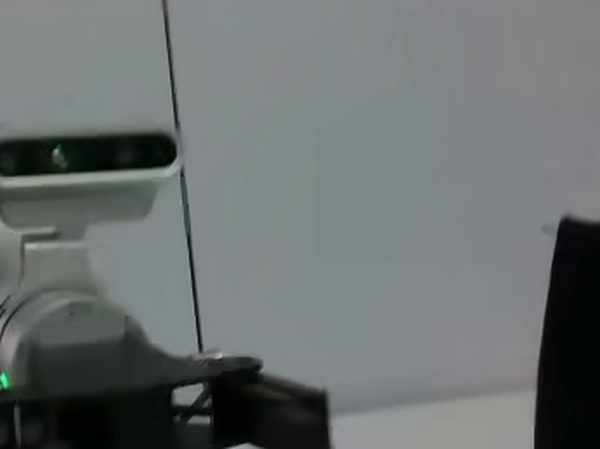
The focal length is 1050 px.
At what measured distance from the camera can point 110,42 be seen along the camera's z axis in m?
0.853

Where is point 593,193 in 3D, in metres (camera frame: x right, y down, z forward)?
(0.254, -0.028, 0.941)

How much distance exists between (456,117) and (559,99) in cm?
9.1

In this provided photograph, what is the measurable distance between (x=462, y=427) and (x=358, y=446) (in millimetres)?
90

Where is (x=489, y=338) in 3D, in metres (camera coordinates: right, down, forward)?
(0.165, 0.099, 0.939)

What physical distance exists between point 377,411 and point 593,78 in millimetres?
343

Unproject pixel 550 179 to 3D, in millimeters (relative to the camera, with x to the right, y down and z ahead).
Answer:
(216, -40, 933)

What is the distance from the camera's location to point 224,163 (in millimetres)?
879

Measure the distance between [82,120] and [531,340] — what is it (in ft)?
1.425

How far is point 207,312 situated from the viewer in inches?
34.94

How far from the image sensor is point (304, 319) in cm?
90.5

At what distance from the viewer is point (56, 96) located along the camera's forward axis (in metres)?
0.850

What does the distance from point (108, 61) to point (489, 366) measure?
16.64 inches

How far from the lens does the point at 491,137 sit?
92.0cm

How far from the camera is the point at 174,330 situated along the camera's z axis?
2.910 ft

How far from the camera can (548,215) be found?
0.936m

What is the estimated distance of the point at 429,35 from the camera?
2.954 feet

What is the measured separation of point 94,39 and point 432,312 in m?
0.372
